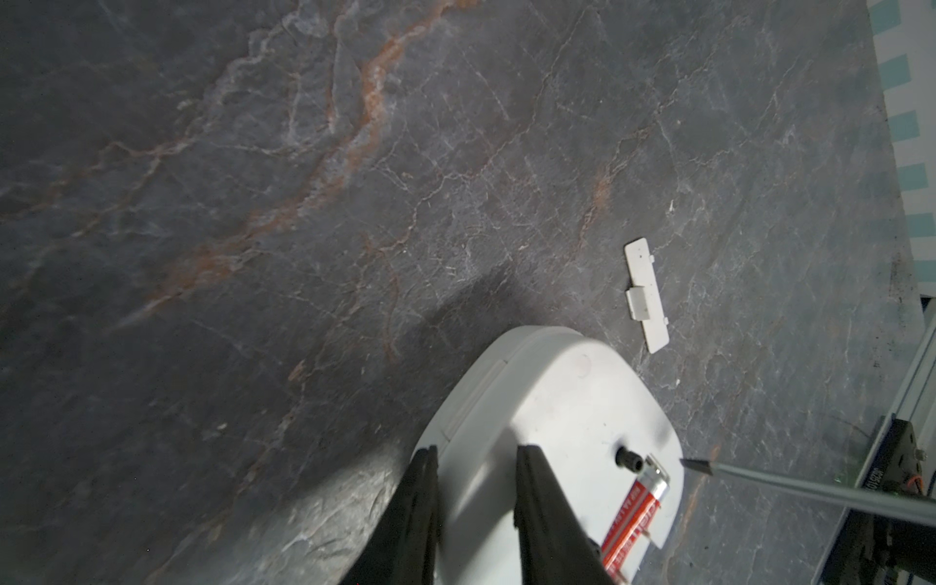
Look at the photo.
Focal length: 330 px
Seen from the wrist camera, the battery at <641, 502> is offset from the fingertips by 6.4 centimetres to the right.
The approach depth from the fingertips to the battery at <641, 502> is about 1.3 centimetres.
